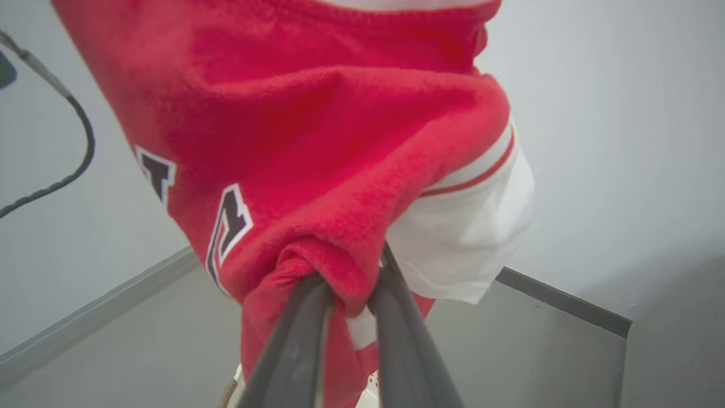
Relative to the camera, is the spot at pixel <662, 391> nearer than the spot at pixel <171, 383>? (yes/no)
Yes.
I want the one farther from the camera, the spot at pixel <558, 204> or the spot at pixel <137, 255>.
The spot at pixel <137, 255>.
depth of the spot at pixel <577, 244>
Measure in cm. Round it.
50 centimeters.
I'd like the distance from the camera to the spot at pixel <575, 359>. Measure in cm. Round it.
52 centimeters.
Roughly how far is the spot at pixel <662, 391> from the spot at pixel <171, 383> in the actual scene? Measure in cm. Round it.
73 centimeters.
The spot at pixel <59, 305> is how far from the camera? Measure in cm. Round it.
53 centimeters.
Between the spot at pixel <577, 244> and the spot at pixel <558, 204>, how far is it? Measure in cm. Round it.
9 centimeters.
